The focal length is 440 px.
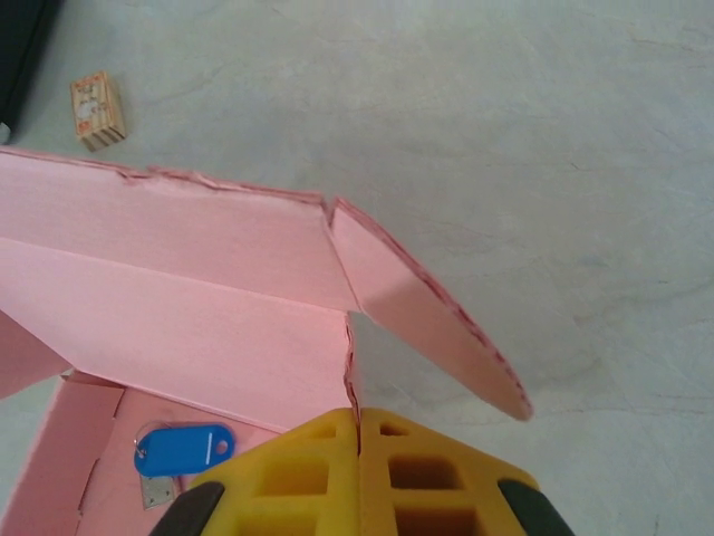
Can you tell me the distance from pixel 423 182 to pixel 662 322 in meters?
0.145

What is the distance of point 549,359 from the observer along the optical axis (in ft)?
0.709

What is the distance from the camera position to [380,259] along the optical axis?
0.076 meters

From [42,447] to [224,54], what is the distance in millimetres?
286

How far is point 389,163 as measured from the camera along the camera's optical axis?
0.274 meters

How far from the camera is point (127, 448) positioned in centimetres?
22.6

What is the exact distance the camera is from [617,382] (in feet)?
0.681

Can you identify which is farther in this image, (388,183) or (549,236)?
(388,183)

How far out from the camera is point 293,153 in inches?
11.34

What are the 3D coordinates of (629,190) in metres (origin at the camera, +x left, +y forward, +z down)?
(-0.157, 0.245, -0.045)

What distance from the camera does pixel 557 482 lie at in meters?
0.195

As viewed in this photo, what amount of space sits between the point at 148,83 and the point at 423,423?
1.030 feet

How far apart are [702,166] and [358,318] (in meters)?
0.211

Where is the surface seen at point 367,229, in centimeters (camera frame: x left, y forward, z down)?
(-0.3, 7.2, -0.7)

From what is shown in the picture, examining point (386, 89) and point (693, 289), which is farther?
point (386, 89)

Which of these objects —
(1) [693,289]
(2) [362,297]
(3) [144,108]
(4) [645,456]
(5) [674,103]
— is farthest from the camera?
(3) [144,108]

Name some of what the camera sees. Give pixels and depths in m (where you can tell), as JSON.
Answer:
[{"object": "blue tag", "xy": [184, 447], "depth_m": 0.214}, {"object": "box wall", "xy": [222, 335]}, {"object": "tiny tan block", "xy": [97, 111], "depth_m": 0.309}]

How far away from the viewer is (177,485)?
0.708 feet
